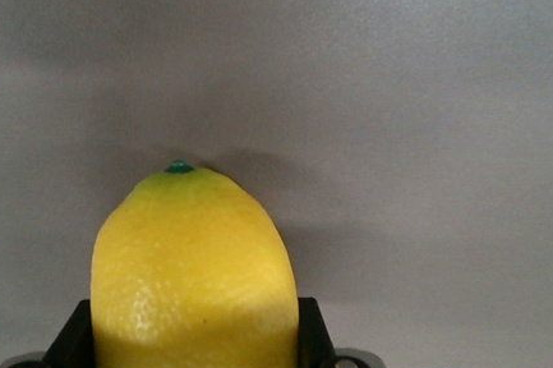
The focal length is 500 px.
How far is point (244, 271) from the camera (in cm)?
13.2
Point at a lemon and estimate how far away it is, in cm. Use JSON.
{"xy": [194, 298], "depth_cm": 12.5}
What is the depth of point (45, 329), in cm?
18.8
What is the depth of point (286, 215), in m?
0.170
